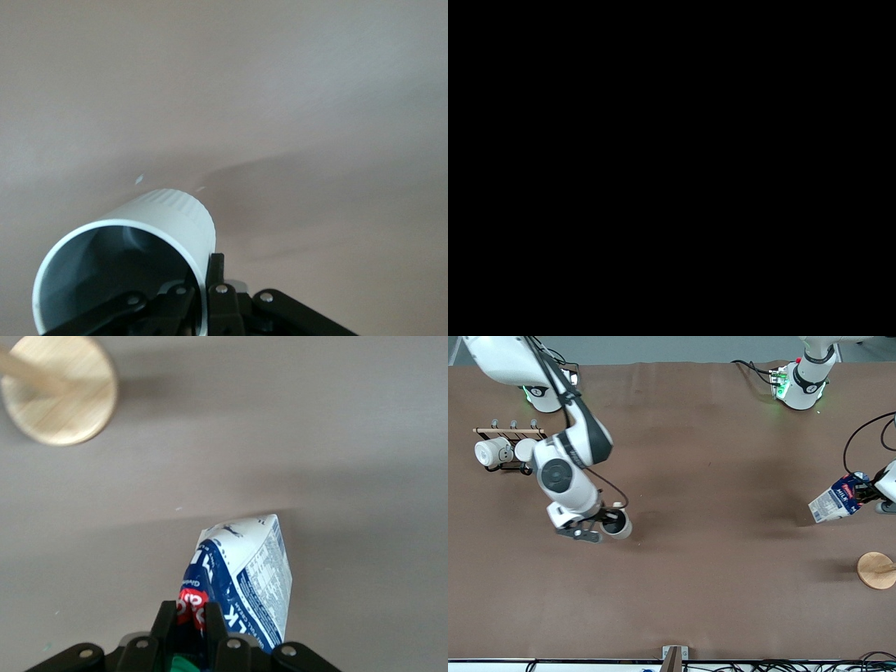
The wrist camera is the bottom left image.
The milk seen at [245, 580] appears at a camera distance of twenty centimetres.
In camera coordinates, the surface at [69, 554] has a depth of thirty-eight centimetres.
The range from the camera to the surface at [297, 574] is thirty-nine centimetres.
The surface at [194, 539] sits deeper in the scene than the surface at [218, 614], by twenty-four centimetres.
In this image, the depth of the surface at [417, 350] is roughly thirty-six centimetres.
